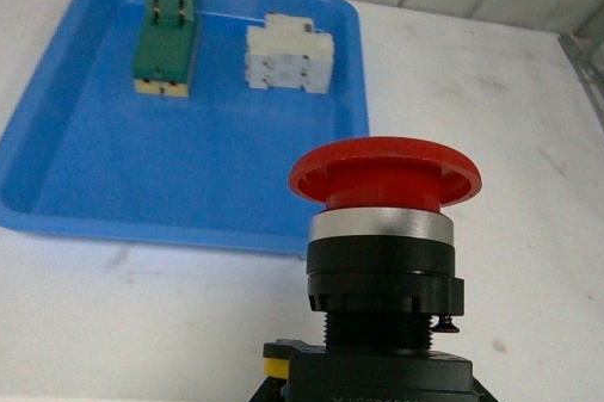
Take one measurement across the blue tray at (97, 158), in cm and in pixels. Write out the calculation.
Actual size ~ 26.2 cm
Edges: (23, 96), (367, 124)
Apparent size = sqrt((367 - 23)**2 + (124 - 96)**2) = 345 px
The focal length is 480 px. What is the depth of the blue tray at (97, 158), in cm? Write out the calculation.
Depth = focal length * actual size / apparent size = 480 * 26.2 / 345 = 36.5 cm
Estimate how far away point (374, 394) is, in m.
0.071
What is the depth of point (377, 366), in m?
0.072
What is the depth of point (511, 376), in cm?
32.1
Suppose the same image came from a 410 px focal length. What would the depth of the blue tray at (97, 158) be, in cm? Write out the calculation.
Depth = focal length * actual size / apparent size = 410 * 26.2 / 345 = 31.1 cm
